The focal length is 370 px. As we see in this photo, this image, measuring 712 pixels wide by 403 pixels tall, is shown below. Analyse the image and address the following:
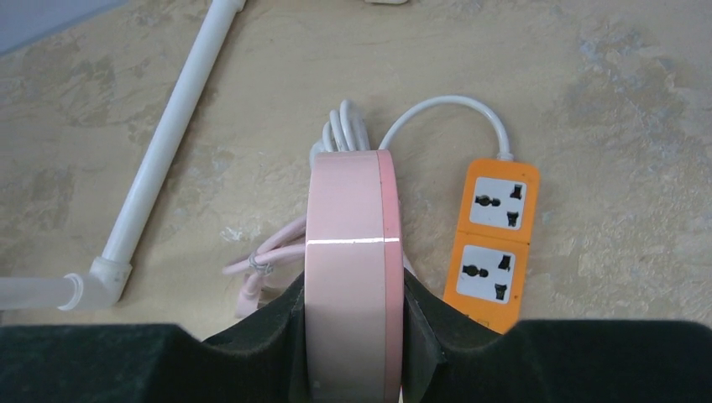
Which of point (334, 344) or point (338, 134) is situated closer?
point (334, 344)

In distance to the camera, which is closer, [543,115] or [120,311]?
[543,115]

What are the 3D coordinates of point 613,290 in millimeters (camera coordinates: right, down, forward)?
(171, 57, 246)

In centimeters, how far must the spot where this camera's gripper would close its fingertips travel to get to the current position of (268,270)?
13.1

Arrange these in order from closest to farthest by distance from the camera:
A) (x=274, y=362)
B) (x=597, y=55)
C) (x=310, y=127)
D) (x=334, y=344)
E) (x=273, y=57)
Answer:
(x=274, y=362), (x=334, y=344), (x=597, y=55), (x=310, y=127), (x=273, y=57)

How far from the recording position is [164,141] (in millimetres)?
367

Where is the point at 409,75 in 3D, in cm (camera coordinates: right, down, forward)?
(4.2, -11.8, 32.9)

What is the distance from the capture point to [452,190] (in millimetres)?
294

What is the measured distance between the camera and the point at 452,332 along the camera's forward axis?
7.7 centimetres

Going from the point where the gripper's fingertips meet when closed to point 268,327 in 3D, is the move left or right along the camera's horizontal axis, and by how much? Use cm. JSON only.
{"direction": "left", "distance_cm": 1.9}

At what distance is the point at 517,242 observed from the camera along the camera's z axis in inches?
9.68

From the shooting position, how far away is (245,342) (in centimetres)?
7.1

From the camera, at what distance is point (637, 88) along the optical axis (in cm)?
27.0

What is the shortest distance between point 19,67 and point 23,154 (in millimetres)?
149

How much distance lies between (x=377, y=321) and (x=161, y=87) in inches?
17.16

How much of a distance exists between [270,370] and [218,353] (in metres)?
0.03

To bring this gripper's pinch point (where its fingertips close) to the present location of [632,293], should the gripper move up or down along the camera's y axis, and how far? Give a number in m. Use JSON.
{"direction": "down", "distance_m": 0.032}

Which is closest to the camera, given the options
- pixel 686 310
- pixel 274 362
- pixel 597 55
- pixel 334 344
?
pixel 274 362

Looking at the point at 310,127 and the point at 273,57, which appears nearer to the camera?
the point at 310,127

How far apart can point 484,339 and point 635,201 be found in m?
0.25

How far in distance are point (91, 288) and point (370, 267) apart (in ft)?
1.14

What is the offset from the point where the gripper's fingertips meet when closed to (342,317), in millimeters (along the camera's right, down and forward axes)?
(-4, 4, -49)

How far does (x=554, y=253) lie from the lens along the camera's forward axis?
261 millimetres

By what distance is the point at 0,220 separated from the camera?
1.490 feet

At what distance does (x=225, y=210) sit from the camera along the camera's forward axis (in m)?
0.36

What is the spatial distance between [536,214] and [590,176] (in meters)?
0.05

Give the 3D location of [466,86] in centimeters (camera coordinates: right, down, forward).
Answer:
(8.8, -10.2, 31.0)
